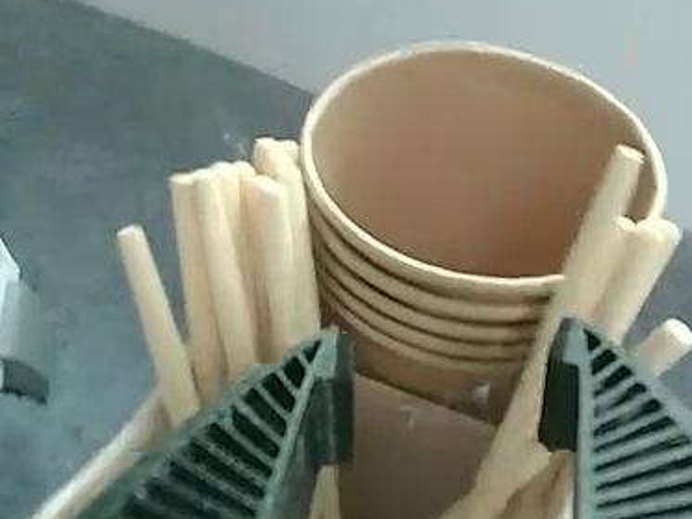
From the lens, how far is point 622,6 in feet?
1.412

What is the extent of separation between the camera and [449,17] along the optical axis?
0.490 m

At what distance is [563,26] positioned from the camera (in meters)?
0.456

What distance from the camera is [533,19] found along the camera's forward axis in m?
0.462

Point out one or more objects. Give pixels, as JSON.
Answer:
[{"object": "cups", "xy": [457, 186]}]

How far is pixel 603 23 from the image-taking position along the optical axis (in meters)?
0.442

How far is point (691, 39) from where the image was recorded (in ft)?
1.386

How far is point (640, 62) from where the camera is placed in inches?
17.49
